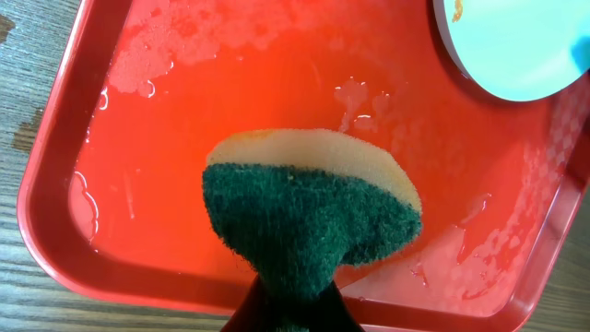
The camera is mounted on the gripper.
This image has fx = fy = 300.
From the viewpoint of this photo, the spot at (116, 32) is 138 mm away.
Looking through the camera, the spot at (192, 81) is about 156 mm away.
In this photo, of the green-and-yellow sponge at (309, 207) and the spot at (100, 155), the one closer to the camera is the green-and-yellow sponge at (309, 207).
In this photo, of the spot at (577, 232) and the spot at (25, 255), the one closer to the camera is the spot at (25, 255).
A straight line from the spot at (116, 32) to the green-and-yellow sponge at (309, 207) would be 132 mm long.
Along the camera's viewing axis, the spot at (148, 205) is 159 mm out.
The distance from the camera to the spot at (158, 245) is 165 mm.
